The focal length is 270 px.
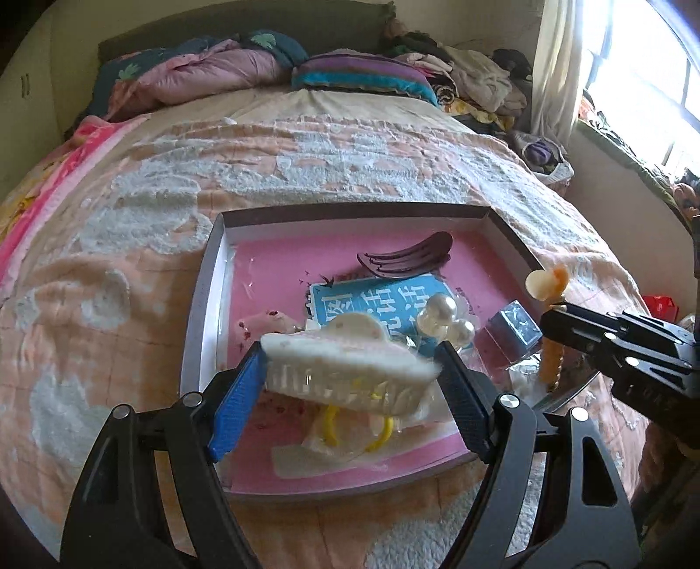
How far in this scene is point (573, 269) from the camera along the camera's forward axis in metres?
0.280

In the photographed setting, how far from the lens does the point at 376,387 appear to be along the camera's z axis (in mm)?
111

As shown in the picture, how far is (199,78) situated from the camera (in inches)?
28.36

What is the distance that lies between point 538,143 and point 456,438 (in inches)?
65.89

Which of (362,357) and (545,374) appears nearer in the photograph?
(362,357)

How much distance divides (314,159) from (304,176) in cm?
6.2

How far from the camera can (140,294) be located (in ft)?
0.598

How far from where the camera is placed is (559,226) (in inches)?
14.19

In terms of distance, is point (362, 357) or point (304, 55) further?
point (304, 55)

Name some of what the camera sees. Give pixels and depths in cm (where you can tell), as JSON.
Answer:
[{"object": "bag", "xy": [355, 427], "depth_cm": 12.5}, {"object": "window", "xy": [648, 79]}, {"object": "blue card", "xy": [381, 307], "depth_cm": 21.2}, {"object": "dark maroon clip", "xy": [407, 261], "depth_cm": 24.5}, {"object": "pink floor", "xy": [271, 280], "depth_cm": 22.3}, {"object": "small blue box", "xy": [516, 326], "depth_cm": 18.3}]

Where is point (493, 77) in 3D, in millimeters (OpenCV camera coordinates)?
(886, -1239, 1128)

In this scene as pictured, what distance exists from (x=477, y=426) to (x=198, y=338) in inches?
6.31

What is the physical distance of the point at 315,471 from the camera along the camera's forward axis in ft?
0.416

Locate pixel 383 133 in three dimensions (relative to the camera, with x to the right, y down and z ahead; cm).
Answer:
(7.3, -31.3, 52.0)

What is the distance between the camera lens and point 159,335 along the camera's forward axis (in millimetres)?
170

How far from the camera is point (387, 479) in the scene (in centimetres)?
10.4

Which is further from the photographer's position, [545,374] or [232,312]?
[232,312]

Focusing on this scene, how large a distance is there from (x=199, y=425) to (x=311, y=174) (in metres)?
0.350
